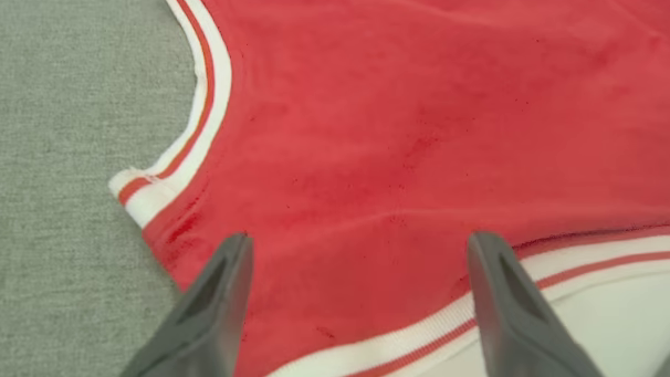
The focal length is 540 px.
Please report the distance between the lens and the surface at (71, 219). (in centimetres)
17.6
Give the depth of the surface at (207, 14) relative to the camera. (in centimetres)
25.8
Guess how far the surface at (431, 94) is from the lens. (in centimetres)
22.7
